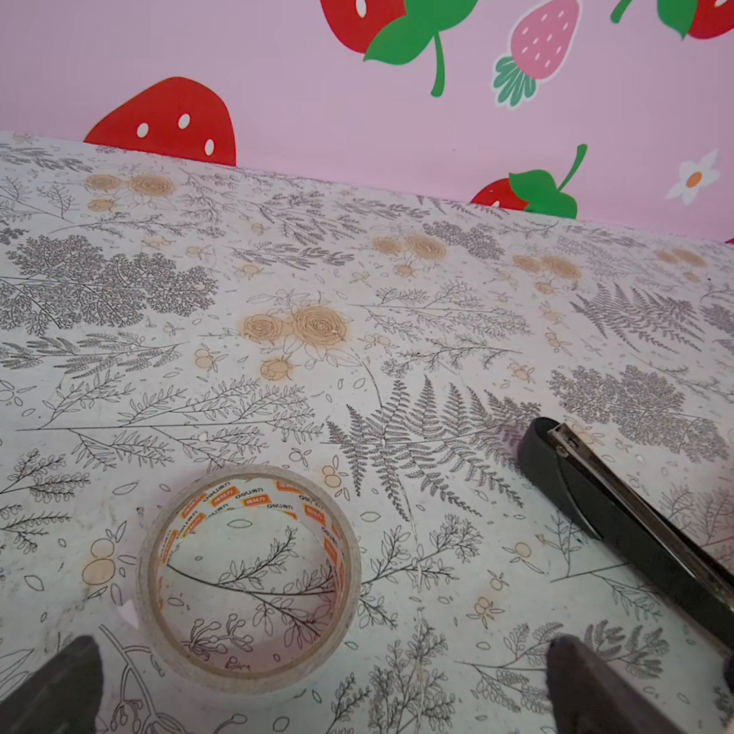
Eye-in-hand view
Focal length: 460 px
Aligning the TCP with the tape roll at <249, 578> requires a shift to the left.
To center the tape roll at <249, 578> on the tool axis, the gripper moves 3.4 cm left and 7.3 cm down.
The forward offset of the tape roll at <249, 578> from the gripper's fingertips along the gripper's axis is 9.0 cm.
